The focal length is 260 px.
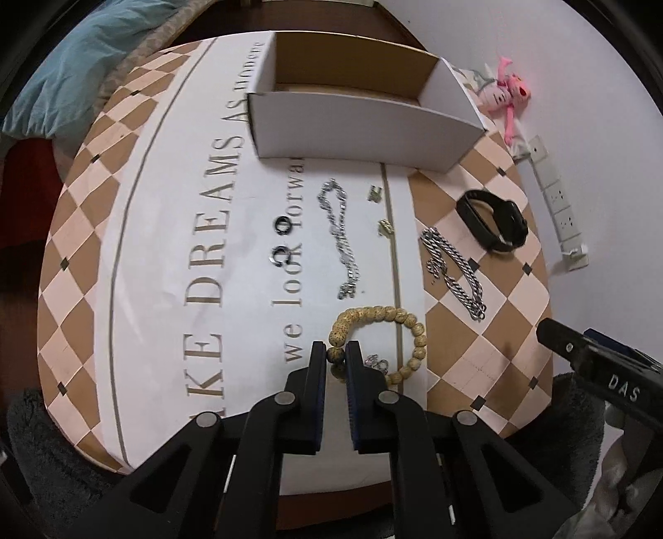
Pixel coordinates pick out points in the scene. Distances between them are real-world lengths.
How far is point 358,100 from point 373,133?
1.51 inches

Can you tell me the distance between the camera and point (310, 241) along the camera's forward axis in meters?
0.18

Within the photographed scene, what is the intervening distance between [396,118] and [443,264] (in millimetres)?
119

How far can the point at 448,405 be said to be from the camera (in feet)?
0.56

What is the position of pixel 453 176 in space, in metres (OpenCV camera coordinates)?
(0.120, -0.105, 0.218)

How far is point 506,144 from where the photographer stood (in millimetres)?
618

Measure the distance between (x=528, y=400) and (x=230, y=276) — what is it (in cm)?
30.3

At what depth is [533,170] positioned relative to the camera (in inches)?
23.28

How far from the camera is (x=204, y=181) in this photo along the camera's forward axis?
0.18m

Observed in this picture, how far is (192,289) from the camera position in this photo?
6.31 inches

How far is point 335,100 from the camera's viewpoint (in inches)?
5.21

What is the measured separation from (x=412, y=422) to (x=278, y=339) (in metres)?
0.12

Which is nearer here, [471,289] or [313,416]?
[313,416]

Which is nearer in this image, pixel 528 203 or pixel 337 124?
pixel 337 124

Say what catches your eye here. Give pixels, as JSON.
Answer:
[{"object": "small silver charm", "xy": [375, 362]}, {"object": "wooden bead bracelet", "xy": [385, 316]}, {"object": "table", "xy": [83, 231]}]

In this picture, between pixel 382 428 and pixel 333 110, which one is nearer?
pixel 382 428

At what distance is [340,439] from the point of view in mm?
154

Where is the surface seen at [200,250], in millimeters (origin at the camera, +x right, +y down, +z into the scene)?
(-96, -23, 166)
